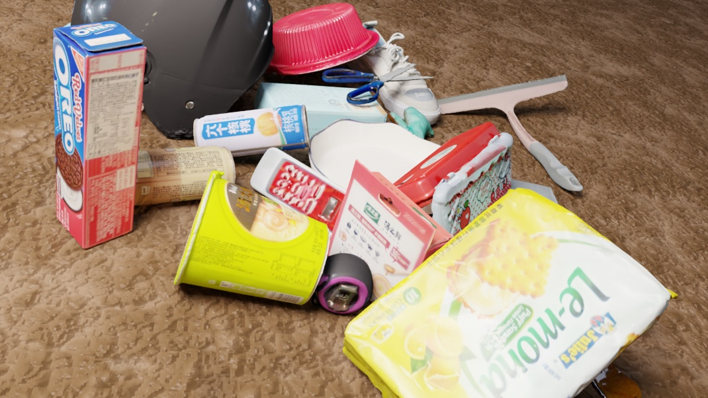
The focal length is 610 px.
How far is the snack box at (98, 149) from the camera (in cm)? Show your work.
Edge pixels: (98, 23), (98, 244)
True size across the line of sight ≈ 20.0 cm
Size in the image = 244 - 23 = 221 px
Distance from the camera = focal length · true size / size in the image = 610 · 20.0 / 221 = 55.2 cm
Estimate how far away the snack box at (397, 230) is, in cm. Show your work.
Edge pixels: (354, 162), (440, 247)
True size across the line of sight ≈ 11.9 cm
Size in the image = √((440 - 354)² + (247 - 162)²) = 121 px
Distance from the camera = focal length · true size / size in the image = 610 · 11.9 / 121 = 60.0 cm
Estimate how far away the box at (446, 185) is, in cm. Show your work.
Edge pixels: (423, 210), (511, 136)
True size across the line of sight ≈ 12.8 cm
Size in the image = √((511 - 423)² + (210 - 136)²) = 115 px
Distance from the camera = focal length · true size / size in the image = 610 · 12.8 / 115 = 67.9 cm
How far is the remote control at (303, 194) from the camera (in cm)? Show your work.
Edge pixels: (257, 163), (341, 207)
True size across the line of sight ≈ 10.7 cm
Size in the image = √((341 - 257)² + (207 - 163)²) = 95 px
Distance from the camera = focal length · true size / size in the image = 610 · 10.7 / 95 = 68.7 cm
